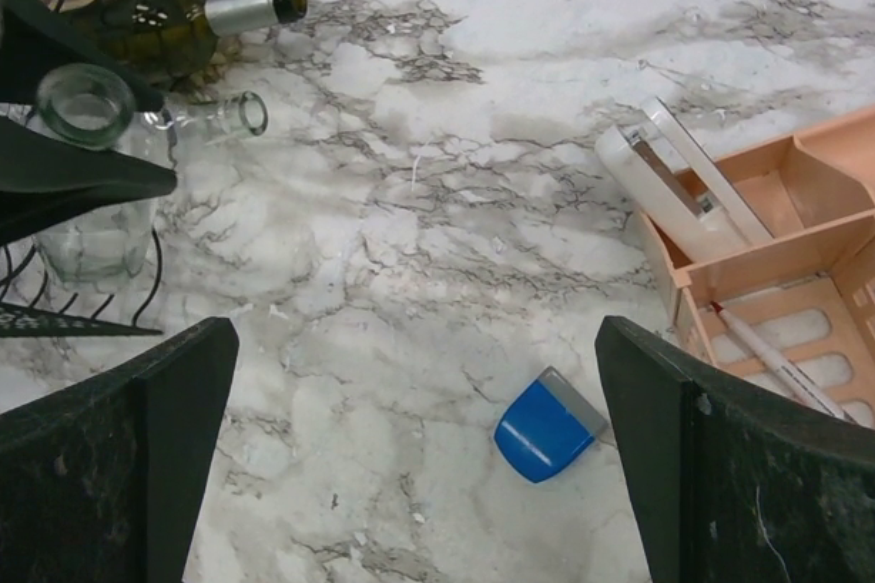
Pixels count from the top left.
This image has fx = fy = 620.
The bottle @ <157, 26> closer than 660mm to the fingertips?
yes
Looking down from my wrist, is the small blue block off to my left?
no
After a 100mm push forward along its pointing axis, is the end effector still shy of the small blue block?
no
